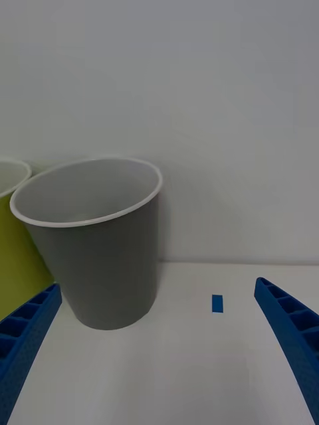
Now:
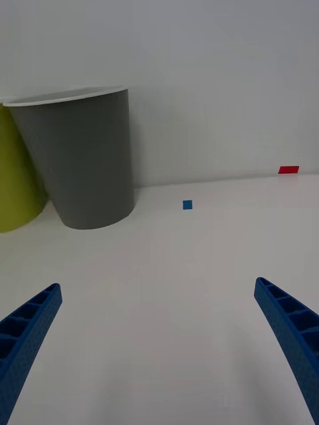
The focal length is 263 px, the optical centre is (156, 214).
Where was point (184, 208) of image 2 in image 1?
[213, 309]
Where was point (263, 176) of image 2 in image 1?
[307, 263]
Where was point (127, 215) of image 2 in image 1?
[149, 310]
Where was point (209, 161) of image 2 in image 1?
[246, 243]
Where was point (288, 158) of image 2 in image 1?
out of view
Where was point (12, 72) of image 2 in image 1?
[27, 135]
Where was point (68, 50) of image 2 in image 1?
[91, 117]
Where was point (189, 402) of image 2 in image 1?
out of view
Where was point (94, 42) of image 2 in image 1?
[122, 110]
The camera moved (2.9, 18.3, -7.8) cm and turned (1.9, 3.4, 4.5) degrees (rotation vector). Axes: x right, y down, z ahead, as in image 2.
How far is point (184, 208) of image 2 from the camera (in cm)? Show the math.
Same point in image 1: (213, 309)
Lens distortion: small
Without the rotation = (213, 309) rotated by (-1.9, -3.4, -4.5) degrees = (205, 314)
Shift in y = 314 − 208 = 106 px
Pixels from centre = 314 − 214 = 100 px
Depth = (focal length × move down − pixels from centre × move ahead) ÷ shift = (263 × 18.3 − 100 × (-7.8)) ÷ 106 = (4812.9 − (-780)) ÷ 106 = 5592.9 ÷ 106 = 52.8 cm
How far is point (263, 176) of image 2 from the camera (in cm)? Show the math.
Same point in image 1: (307, 263)
Lens distortion: small
Without the rotation = (307, 263) rotated by (-1.9, -3.4, -4.5) degrees = (291, 259)
Shift in y = 259 − 176 = 83 px
Pixels from centre = 259 − 214 = 45 px
Depth = (focal length × move down − pixels from centre × move ahead) ÷ shift = (263 × 18.3 − 45 × (-7.8)) ÷ 83 = (4812.9 − (-351)) ÷ 83 = 5163.9 ÷ 83 = 62.2 cm
